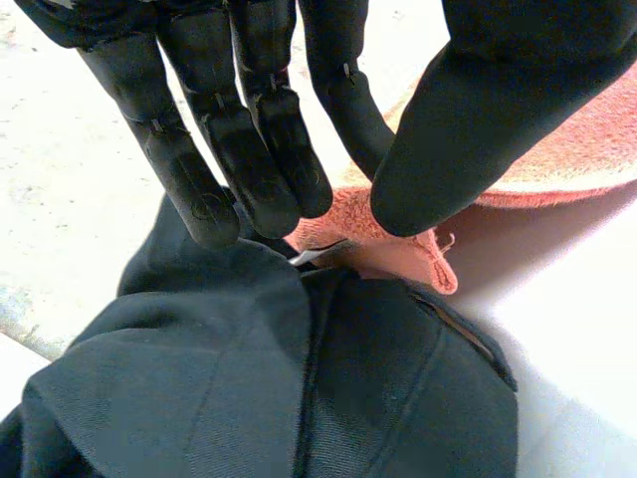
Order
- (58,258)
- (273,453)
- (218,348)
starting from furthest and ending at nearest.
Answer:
1. (58,258)
2. (218,348)
3. (273,453)

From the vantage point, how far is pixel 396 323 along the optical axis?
0.14 metres

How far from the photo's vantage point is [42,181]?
0.52m

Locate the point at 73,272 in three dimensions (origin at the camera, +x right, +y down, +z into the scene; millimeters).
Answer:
(-349, 43, 549)

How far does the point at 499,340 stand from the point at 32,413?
0.18 m

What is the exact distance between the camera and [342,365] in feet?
0.44

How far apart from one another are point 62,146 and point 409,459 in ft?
1.90

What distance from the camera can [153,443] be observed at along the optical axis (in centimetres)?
11.7

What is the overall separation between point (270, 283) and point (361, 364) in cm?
6.3

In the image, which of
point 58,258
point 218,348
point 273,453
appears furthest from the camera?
point 58,258

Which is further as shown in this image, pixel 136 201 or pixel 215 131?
pixel 136 201

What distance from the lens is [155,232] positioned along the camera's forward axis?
0.20 metres

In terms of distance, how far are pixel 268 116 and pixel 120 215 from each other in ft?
1.65

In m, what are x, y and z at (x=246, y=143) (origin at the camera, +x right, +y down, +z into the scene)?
(-0.023, -0.031, 0.122)

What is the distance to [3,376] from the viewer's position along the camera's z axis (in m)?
0.51

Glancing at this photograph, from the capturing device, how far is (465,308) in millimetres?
177

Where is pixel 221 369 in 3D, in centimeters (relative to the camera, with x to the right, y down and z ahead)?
(-3.4, 4.4, 13.4)

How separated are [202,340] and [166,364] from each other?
2.7cm

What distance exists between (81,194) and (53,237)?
0.229 ft

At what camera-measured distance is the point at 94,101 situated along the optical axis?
1.701 ft

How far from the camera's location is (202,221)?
115 mm

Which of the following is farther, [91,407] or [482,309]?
[482,309]

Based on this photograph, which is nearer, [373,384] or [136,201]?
[373,384]
